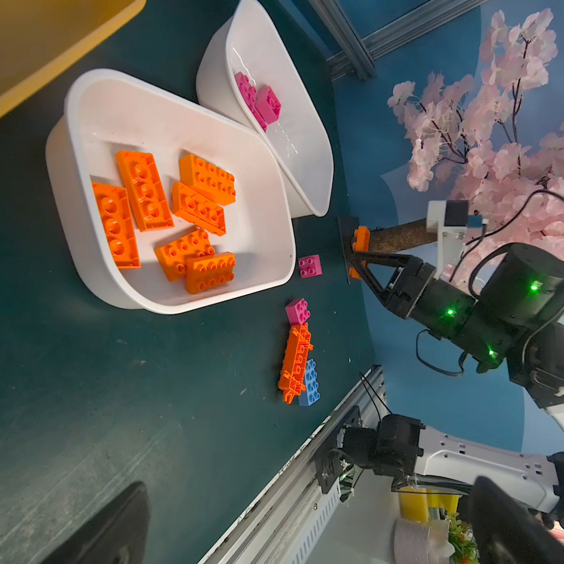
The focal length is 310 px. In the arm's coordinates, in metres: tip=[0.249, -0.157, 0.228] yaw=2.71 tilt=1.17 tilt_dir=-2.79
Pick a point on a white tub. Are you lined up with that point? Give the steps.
White tub: at (120, 112)
Going straight down, the gripper lands at: (14, 443)
Offset right in the image ≈ 0.014 m
Offset up in the image ≈ 0.229 m
Image right, in the arm's axes = (cos(yaw), sin(yaw)) = (cos(2.71), sin(2.71)) = (-0.908, 0.418)
Image up, in the arm's axes = (-sin(yaw), cos(yaw)) = (-0.418, -0.908)
Move = offset right × image right + offset up × image up = 0.014 × (-0.908, 0.418) + 0.229 × (-0.418, -0.908) = (-0.108, -0.202) m
Target = tip + move = (0.249, -0.157) + (-0.108, -0.202) = (0.141, -0.359) m
Length of the move = √((-0.108)² + (-0.202)²) = 0.229 m
Lined up (within 0.02 m)? 0.229 ≥ 0.02, so no
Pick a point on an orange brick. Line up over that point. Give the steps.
Orange brick: at (138, 171)
Going straight down, the gripper lands at: (14, 443)
Offset right in the image ≈ 0.046 m
Offset up in the image ≈ 0.207 m
Image right, in the arm's axes = (cos(yaw), sin(yaw)) = (cos(2.71), sin(2.71)) = (-0.908, 0.418)
Image up, in the arm's axes = (-sin(yaw), cos(yaw)) = (-0.418, -0.908)
Move = offset right × image right + offset up × image up = 0.046 × (-0.908, 0.418) + 0.207 × (-0.418, -0.908) = (-0.128, -0.169) m
Target = tip + move = (0.249, -0.157) + (-0.128, -0.169) = (0.121, -0.326) m
Length of the move = √((-0.128)² + (-0.169)²) = 0.212 m
Lined up to begin with (within 0.02 m)? 0.212 ≥ 0.02, so no
